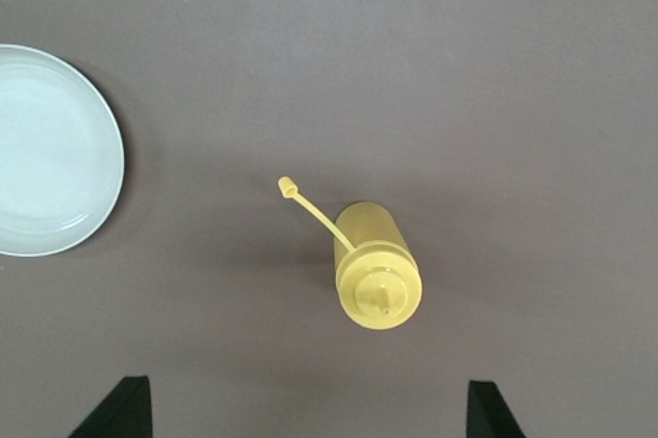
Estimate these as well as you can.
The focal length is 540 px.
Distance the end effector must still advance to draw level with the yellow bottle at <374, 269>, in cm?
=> 22.5 centimetres
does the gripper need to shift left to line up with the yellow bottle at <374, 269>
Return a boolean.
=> False
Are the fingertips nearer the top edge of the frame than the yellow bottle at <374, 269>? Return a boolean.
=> False
